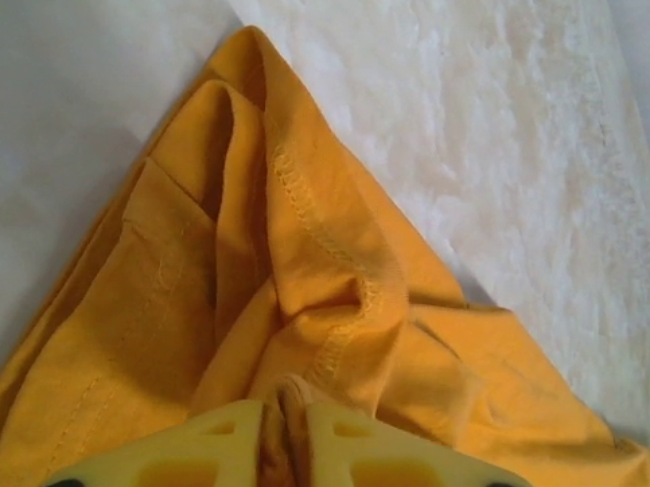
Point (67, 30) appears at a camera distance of 13 centimetres.
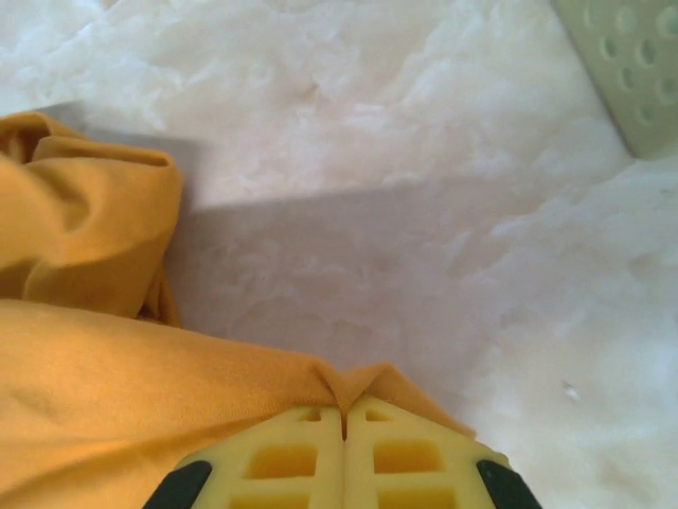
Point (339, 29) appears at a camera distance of 21 centimetres.
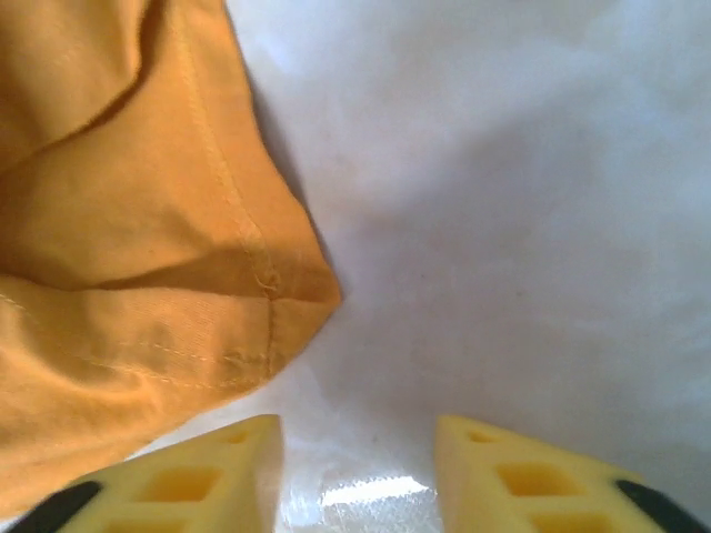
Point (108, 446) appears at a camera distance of 13 centimetres.
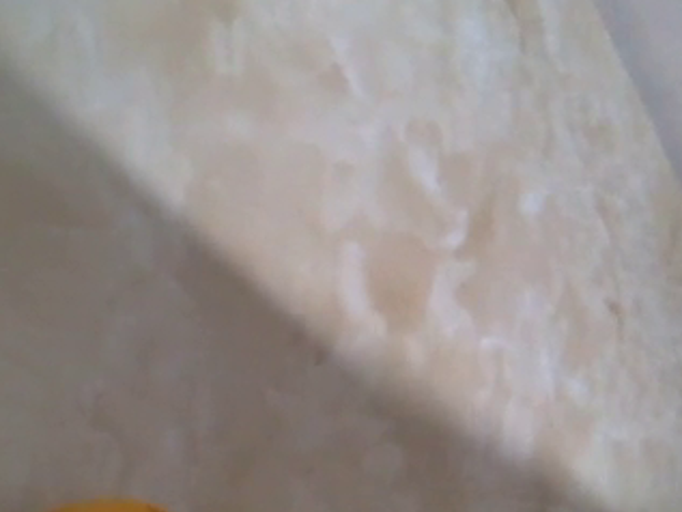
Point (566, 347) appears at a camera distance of 38 centimetres.
